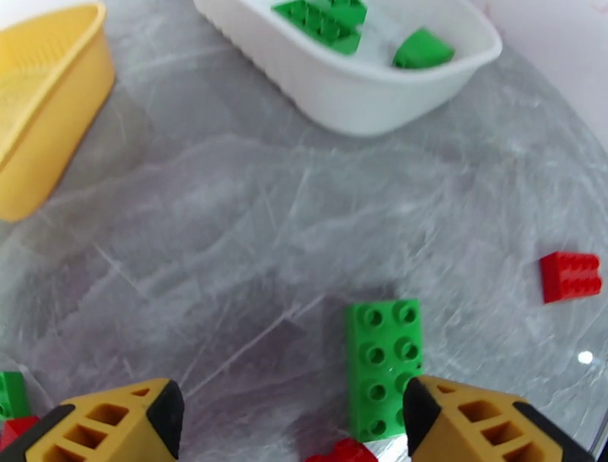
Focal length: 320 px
Considering only the image's vertical axis, the way the green lego at (381, 365) lies from the red lego at (343, 452) is up.
On the horizontal axis of the image, the red lego at (343, 452) is positioned relative to the gripper on the right.
Relative to the gripper, the green lego at (381, 365) is on the right.
